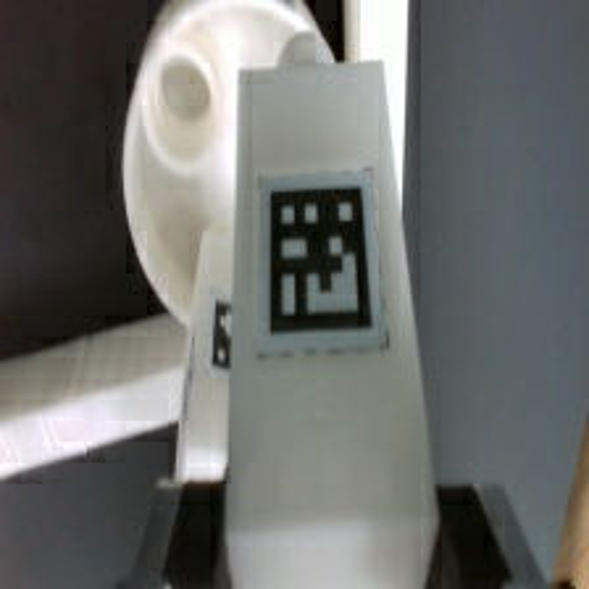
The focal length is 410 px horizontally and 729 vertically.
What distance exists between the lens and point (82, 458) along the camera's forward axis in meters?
0.266

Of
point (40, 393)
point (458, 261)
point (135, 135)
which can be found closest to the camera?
point (135, 135)

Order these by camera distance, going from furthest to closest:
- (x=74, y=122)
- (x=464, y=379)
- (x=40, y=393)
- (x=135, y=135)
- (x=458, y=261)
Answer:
1. (x=464, y=379)
2. (x=458, y=261)
3. (x=40, y=393)
4. (x=74, y=122)
5. (x=135, y=135)

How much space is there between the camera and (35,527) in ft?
0.917

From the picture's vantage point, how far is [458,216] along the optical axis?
24.6 cm

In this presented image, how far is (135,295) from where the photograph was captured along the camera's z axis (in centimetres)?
23.2

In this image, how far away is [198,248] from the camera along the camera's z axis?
0.696ft

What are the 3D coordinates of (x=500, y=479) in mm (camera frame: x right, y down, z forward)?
(162, 86, 335)

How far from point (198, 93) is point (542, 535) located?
14.26 inches

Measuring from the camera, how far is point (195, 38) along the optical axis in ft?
0.591

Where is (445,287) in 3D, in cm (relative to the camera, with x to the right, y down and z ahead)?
(9.3, -0.1, 26.2)

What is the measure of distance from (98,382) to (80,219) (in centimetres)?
4.8

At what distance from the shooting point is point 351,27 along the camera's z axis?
0.593 feet

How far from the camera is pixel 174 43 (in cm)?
17.5

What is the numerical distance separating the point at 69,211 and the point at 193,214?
2.50 inches

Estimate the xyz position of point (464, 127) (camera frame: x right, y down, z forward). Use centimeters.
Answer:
(9.0, -5.0, 22.7)

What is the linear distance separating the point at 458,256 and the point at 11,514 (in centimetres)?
30.3

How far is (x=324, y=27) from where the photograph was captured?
0.649ft

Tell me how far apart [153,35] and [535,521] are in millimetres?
368

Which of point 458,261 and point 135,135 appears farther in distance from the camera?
point 458,261

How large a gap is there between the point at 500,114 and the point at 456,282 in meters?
0.063

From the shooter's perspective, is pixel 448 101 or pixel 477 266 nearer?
pixel 448 101

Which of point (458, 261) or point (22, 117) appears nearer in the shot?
point (22, 117)
